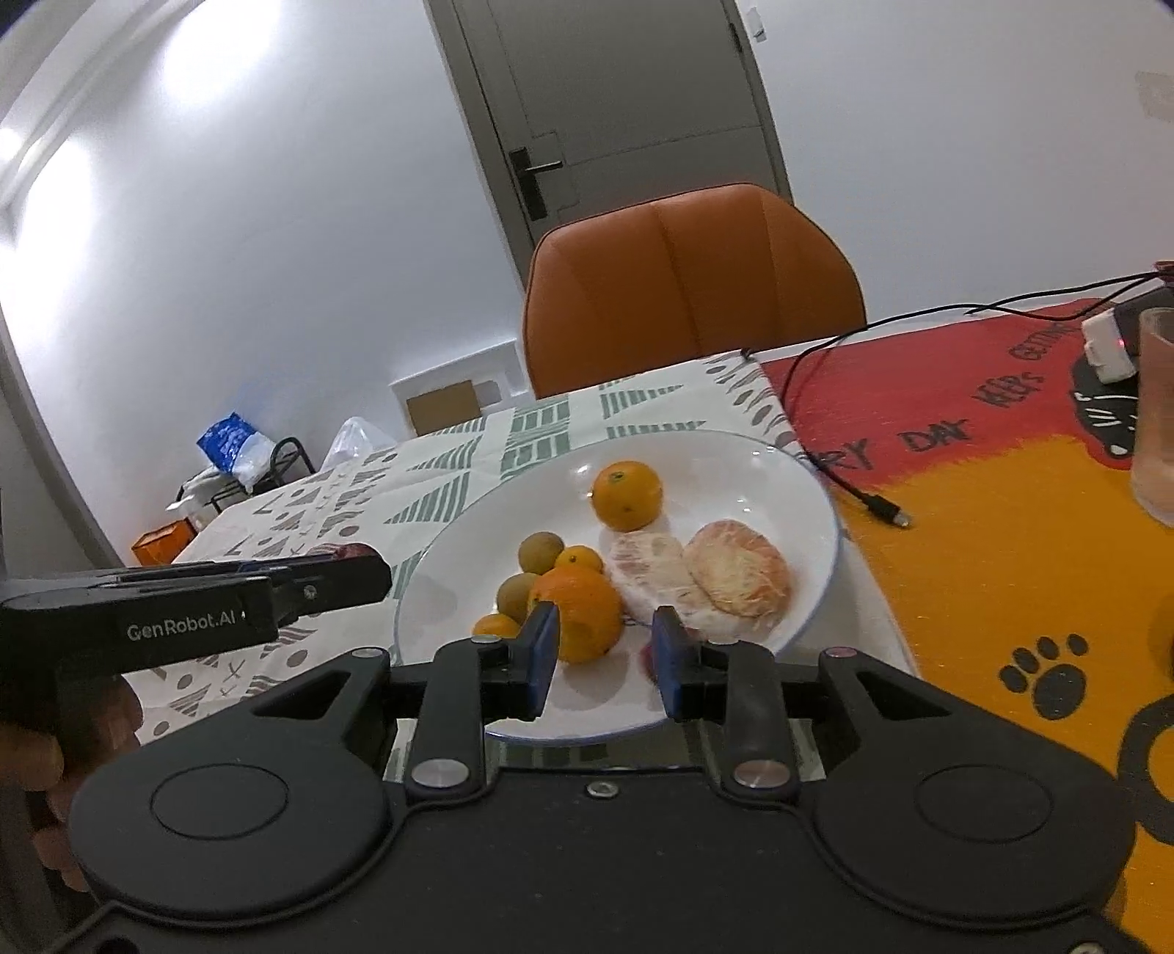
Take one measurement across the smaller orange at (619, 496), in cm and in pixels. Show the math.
Actual size ~ 3.9 cm
Opposite edges: (591, 496), (662, 496)
Size in pixels = 662 - 591 = 71 px
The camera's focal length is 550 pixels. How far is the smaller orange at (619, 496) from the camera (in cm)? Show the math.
Distance from the camera = focal length * actual size / size in pixels = 550 * 3.9 / 71 = 30.2 cm
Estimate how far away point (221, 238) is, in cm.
147.6
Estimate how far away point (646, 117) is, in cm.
138.1
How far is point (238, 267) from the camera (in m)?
1.54
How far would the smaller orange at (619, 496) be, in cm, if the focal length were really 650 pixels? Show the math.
Distance from the camera = focal length * actual size / size in pixels = 650 * 3.9 / 71 = 35.7 cm
